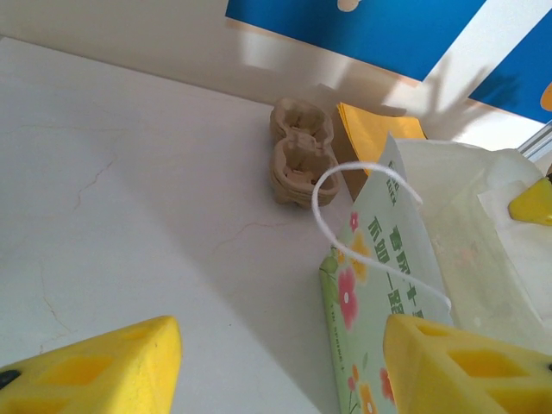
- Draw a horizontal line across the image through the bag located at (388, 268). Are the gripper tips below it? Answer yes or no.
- Yes.
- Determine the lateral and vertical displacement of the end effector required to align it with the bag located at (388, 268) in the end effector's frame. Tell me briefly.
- You'd move 8.6 cm to the right and 8.9 cm down.
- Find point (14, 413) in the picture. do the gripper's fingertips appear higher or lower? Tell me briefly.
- The gripper's fingertips are higher in the picture.
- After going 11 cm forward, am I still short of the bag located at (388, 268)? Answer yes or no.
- yes
